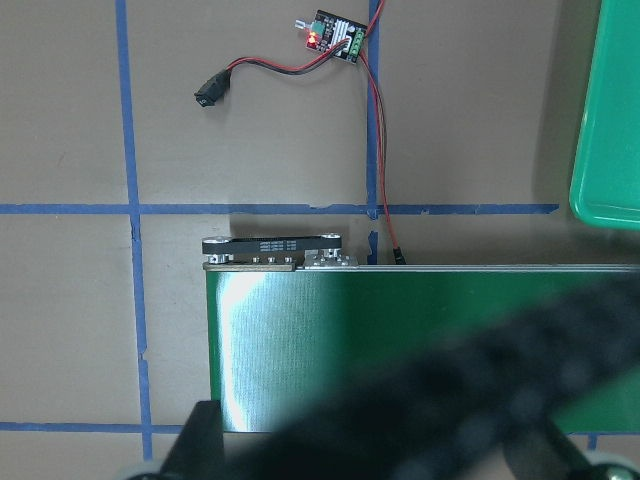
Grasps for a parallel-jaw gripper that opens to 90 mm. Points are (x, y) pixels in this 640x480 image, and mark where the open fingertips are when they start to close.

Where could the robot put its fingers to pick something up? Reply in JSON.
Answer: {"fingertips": [[198, 76], [232, 100]]}

